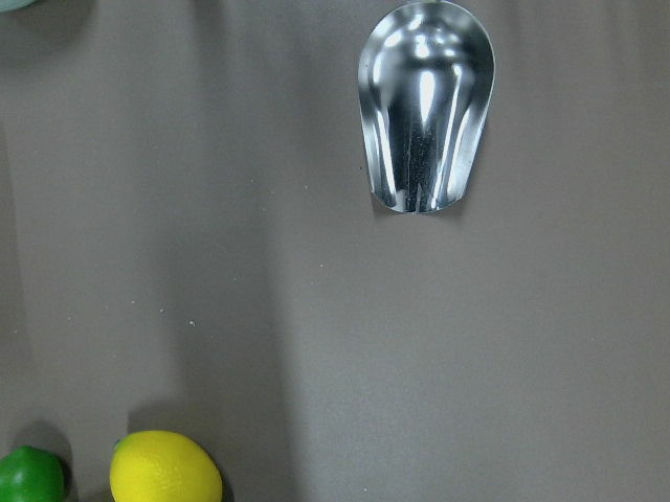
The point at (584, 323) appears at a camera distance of 376 millimeters.
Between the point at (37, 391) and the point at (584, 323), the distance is 445 millimeters.
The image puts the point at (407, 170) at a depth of 368 millimeters.
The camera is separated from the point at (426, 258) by 381 millimeters.
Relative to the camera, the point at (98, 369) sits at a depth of 396 millimeters.
